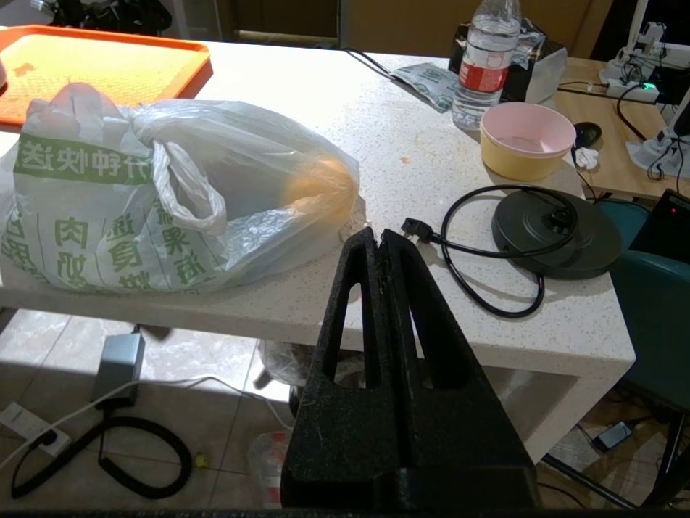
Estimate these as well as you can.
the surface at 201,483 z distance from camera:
108.7 centimeters.
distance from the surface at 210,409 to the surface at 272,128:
94.3 centimeters.
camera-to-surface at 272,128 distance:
45.4 centimeters.
